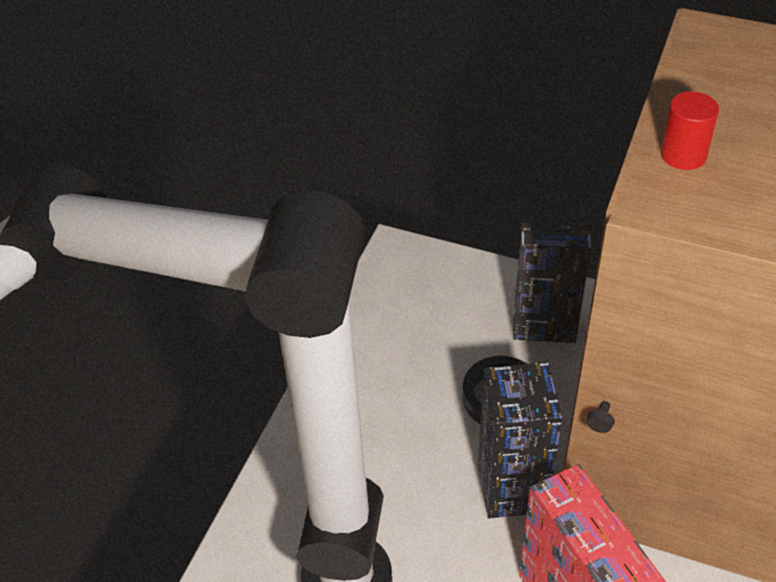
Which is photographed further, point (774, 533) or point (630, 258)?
point (774, 533)

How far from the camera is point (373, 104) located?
3004 millimetres

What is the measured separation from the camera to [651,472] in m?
1.152

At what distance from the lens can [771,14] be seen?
10.629ft

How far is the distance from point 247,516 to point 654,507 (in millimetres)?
473

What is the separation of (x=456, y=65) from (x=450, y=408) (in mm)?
1894

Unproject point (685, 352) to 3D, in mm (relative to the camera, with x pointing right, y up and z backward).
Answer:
(274, -57, -1001)

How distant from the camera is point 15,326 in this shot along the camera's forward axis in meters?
2.496

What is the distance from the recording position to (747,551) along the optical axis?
1.191 m

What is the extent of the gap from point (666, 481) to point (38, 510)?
1440mm

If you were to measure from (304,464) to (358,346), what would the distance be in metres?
0.461

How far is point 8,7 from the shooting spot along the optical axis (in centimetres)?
337.5

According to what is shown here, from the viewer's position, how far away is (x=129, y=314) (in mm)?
2510

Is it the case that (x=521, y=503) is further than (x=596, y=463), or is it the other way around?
(x=521, y=503)

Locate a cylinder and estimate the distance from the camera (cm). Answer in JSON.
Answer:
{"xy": [689, 130], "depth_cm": 93.1}

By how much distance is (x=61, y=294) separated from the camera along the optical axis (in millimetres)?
2559

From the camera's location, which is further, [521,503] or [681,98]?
[521,503]

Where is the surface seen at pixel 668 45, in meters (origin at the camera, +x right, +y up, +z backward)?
(0.281, 0.246, -1.089)
